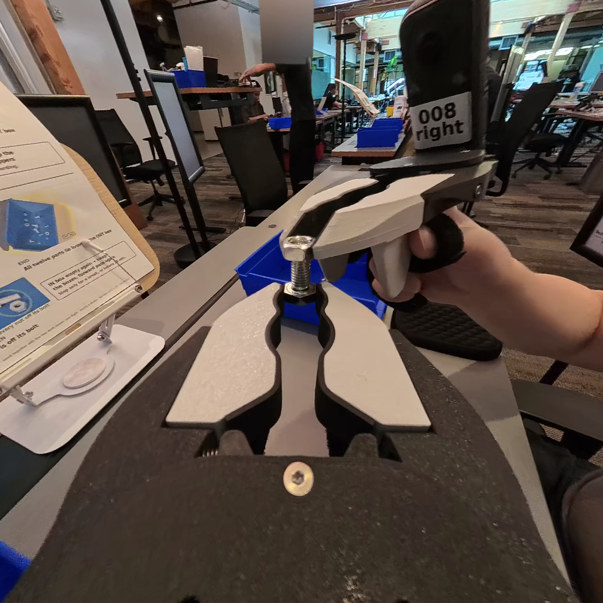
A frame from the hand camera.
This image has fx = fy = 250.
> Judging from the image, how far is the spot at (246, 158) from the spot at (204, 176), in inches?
158.4 inches
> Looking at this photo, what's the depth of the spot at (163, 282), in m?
1.992 meters
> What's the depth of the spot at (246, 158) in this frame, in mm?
1395 millimeters
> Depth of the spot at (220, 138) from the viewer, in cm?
125.1 centimeters
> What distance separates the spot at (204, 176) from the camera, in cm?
476.9 centimeters
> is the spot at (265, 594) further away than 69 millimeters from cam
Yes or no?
no
